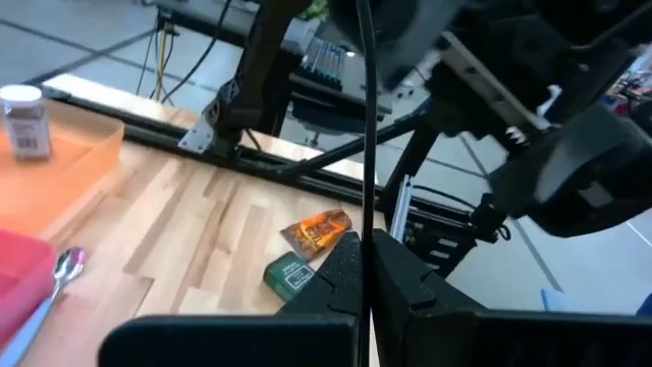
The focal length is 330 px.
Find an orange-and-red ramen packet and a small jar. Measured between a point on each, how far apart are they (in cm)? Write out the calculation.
Orange-and-red ramen packet: pixel (313, 234), depth ≈ 57.8 cm
Small jar: pixel (21, 97), depth ≈ 47.0 cm
Difference in the image plane ≈ 46.6 cm
Depth difference = 57.8 - 47.0 = 10.8 cm
Distance = √(difference in the image plane² + depth difference²) = √(46.6² + 10.8²) = 47.8 cm
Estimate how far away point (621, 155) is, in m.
0.142
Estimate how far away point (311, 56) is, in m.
1.116
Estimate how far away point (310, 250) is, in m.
0.558
